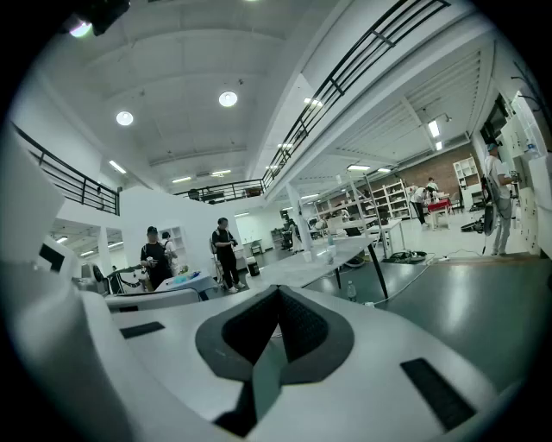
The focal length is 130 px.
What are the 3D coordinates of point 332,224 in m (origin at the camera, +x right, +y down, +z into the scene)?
(1.230, 0.050, 2.877)

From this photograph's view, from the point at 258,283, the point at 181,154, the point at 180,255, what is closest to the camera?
the point at 258,283

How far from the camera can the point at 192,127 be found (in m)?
4.02

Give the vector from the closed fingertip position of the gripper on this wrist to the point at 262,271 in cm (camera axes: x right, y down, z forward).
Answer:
(-14.3, 38.8, 102.3)

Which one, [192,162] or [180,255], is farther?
[192,162]

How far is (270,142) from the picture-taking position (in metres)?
5.20

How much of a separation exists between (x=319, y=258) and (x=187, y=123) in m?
6.33

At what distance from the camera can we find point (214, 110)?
12.008 ft

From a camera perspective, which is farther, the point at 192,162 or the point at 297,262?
the point at 192,162

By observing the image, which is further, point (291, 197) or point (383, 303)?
point (291, 197)

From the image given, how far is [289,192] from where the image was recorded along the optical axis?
163.27 inches

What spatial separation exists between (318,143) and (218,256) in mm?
3233

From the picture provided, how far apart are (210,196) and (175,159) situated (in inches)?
111.84

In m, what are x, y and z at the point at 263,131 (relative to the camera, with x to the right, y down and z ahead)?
(-0.647, -3.757, 4.704)

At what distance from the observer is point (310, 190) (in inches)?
217.17

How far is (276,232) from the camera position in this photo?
6147 millimetres

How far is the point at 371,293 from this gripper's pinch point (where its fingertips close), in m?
1.83

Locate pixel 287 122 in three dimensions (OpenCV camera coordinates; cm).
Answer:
(31.9, -381.0, 420.3)

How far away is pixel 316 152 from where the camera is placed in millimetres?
2612

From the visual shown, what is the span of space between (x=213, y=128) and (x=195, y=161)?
2.12m

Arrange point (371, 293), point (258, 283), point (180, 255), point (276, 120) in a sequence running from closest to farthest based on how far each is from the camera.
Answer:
point (258, 283) → point (371, 293) → point (180, 255) → point (276, 120)

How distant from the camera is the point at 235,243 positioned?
9.107ft

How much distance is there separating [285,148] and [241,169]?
4064mm

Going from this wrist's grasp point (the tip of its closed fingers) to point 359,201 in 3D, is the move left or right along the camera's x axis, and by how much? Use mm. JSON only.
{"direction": "right", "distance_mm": 1457}

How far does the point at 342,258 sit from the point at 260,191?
588.7cm

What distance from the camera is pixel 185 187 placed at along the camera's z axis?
18.703ft

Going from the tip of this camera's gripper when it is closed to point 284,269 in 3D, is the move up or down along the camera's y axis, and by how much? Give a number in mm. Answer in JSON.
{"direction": "down", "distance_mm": 328}
